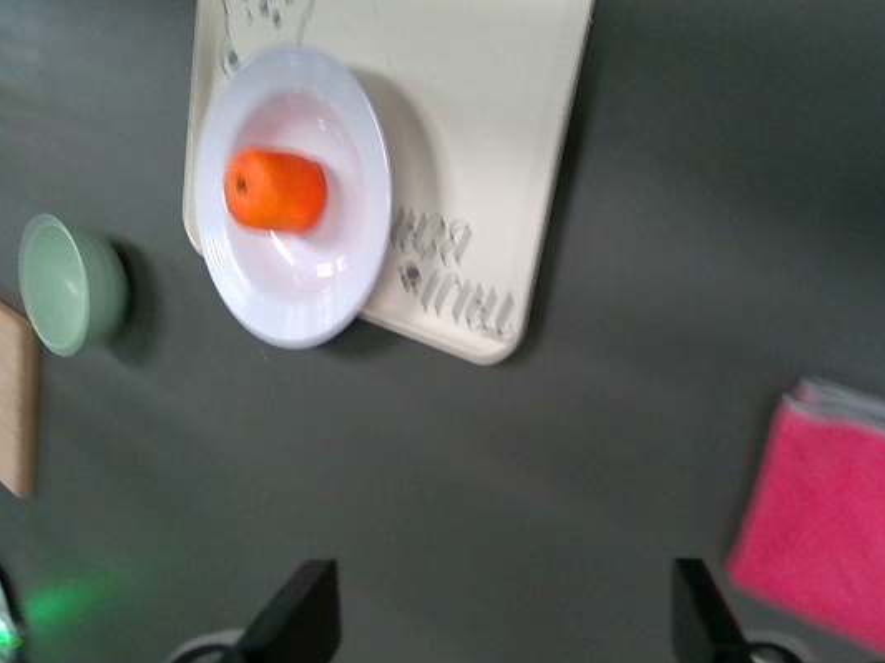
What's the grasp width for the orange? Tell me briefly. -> The span of the orange from edge to edge is 71 mm.
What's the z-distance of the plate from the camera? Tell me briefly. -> Along the camera's viewing axis, the plate is 488 mm out.
